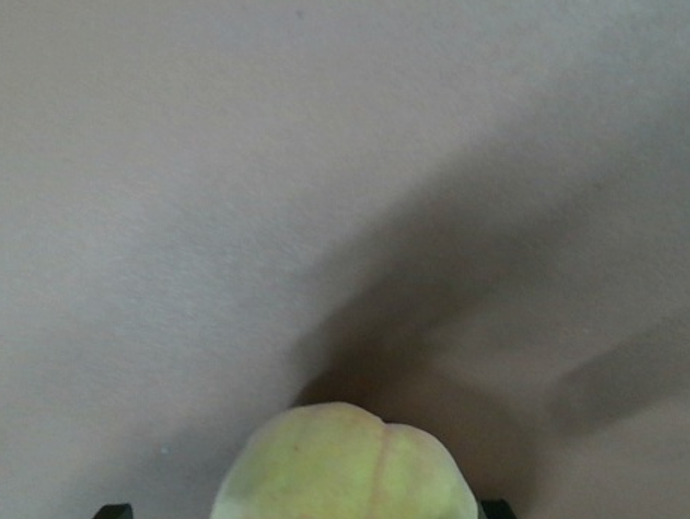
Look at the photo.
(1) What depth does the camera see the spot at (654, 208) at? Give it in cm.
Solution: I'd estimate 15.2 centimeters.
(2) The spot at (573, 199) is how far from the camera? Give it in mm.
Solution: The depth is 156 millimeters.
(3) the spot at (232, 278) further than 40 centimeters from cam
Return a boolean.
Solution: False
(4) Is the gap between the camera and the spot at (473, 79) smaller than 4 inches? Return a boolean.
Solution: False
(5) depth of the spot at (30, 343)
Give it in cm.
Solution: Estimated at 21.2 centimeters.
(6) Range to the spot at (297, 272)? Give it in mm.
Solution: I'd estimate 180 millimeters.
